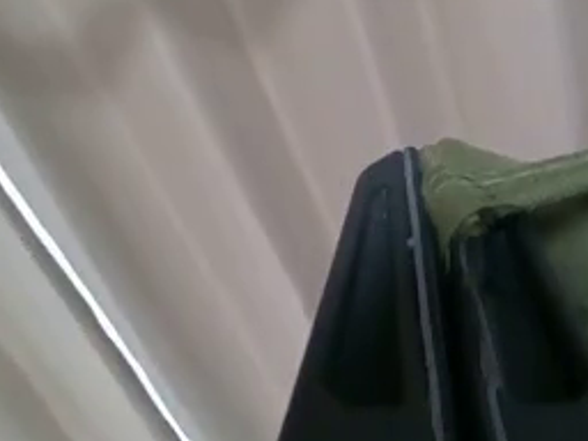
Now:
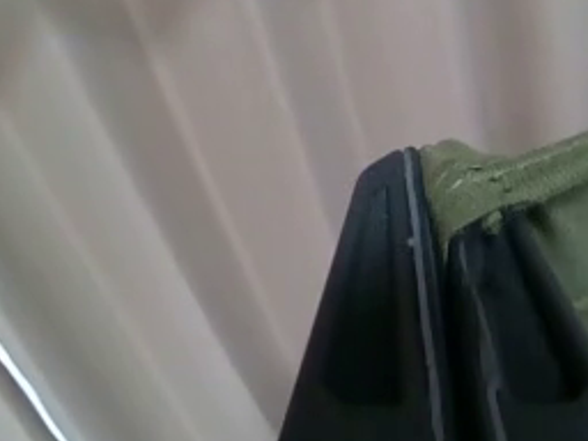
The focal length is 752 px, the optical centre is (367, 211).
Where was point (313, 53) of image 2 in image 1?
[409, 48]
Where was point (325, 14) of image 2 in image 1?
[421, 9]
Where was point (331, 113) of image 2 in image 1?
[427, 107]
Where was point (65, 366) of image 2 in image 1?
[170, 346]
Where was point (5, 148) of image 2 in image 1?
[117, 141]
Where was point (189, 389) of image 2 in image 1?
[285, 372]
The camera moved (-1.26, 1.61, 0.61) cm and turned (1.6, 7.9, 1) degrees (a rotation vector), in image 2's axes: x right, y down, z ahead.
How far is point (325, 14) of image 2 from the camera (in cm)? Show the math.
Match in image 1: (421, 9)
Lens distortion: small
Without the rotation = (421, 9) rotated by (-1.6, -7.9, -1) degrees = (314, 31)
Shift in y = 31 - 14 = 17 px
Pixels from centre = 31 - 211 = -180 px
Depth = (focal length * move down - pixels from centre * move ahead) / shift = (752 * 1.61 - (-180) * 0.61) / 17 = (1210.72 - (-109.8)) / 17 = 1320.52 / 17 = 77.7 cm
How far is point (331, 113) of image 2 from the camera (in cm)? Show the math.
Match in image 1: (427, 107)
Lens distortion: small
Without the rotation = (427, 107) rotated by (-1.6, -7.9, -1) degrees = (321, 128)
Shift in y = 128 - 113 = 15 px
Pixels from centre = 128 - 211 = -83 px
Depth = (focal length * move down - pixels from centre * move ahead) / shift = (752 * 1.61 - (-83) * 0.61) / 15 = (1210.72 - (-50.63)) / 15 = 1261.35 / 15 = 84.1 cm
